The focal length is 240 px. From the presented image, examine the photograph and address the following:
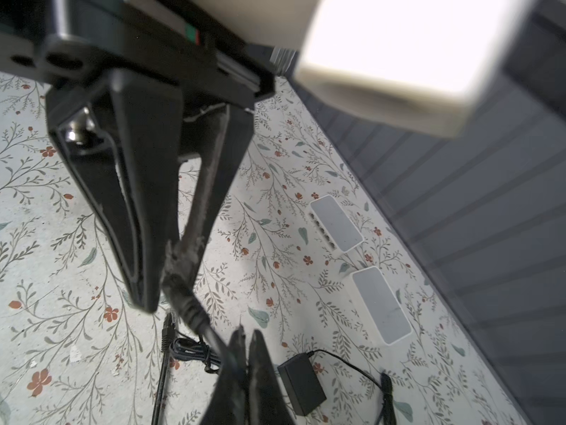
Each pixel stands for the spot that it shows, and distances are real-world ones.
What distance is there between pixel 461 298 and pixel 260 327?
0.41 metres

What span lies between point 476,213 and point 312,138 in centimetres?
34.5

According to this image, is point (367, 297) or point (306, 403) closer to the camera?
point (306, 403)

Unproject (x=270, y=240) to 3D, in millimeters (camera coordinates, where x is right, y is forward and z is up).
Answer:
(-23, 398, -43)

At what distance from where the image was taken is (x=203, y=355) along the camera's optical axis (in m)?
0.26

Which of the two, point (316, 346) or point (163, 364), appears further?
point (316, 346)

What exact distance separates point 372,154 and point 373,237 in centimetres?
19.9

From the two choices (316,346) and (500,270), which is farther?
(500,270)

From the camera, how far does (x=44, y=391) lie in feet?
0.64

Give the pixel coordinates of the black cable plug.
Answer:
(185, 301)

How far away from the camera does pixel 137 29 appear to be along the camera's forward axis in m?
0.06

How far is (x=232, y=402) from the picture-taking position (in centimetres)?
6.0

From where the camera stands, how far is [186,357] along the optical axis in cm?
25.5

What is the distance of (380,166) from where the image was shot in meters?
0.59

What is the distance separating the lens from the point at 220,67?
3.56 inches

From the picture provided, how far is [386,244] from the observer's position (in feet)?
1.70

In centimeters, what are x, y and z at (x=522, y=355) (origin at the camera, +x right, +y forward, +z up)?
(38.8, 46.2, -21.8)

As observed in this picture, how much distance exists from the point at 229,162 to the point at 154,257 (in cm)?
4.5
